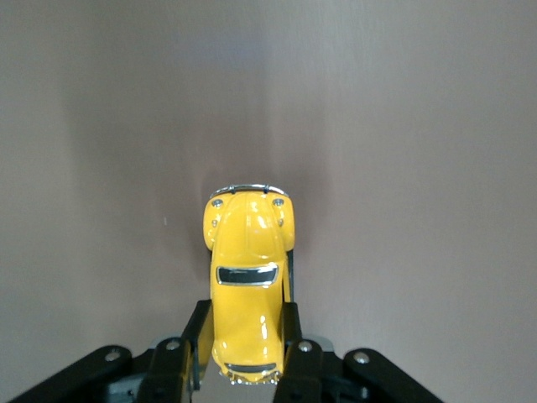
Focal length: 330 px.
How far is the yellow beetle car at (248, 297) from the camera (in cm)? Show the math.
Actual size ≈ 9.6 cm
Edge pixels: (248, 185), (248, 383)
Size in the image = 383 - 185 = 198 px
Distance from the camera = focal length * actual size / size in the image = 330 * 9.6 / 198 = 16.0 cm
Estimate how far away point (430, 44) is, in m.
0.165
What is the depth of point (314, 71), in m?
0.168
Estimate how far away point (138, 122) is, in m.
0.173
